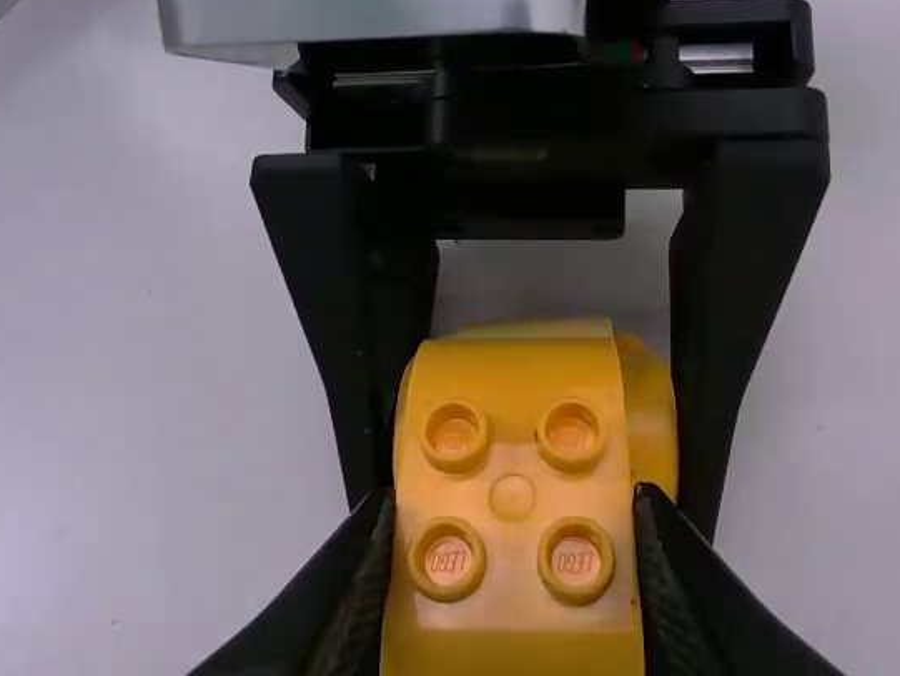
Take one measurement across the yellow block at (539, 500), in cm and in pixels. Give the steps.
Physical size ≈ 3.3 cm
Opposite edges: (395, 491), (632, 506)
Size in pixels = √((632 − 395)² + (506 − 491)²) = 237 px
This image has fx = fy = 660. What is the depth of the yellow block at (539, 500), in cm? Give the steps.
Distance = focal length × physical size ÷ size in pixels = 660 × 3.3 ÷ 237 = 9.2 cm
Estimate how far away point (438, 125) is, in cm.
11.0
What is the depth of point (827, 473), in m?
0.15
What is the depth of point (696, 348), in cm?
11.2
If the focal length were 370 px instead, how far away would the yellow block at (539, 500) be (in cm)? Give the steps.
Distance = focal length × physical size ÷ size in pixels = 370 × 3.3 ÷ 237 = 5.2 cm
